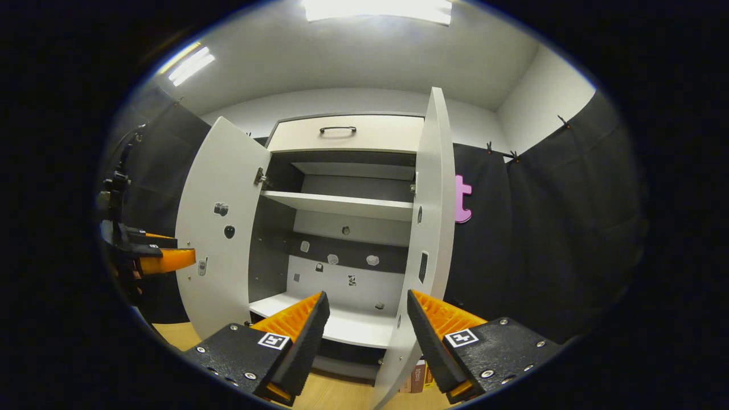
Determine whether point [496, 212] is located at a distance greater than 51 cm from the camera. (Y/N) Y
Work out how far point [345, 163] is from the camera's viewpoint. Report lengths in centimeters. Roughly 61.1 cm
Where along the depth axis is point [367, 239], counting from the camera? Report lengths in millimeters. Roughly 735 mm
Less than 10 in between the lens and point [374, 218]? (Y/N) N
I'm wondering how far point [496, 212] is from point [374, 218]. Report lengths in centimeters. Roughly 68.7 cm
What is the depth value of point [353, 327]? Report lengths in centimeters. Roughly 50.3 cm
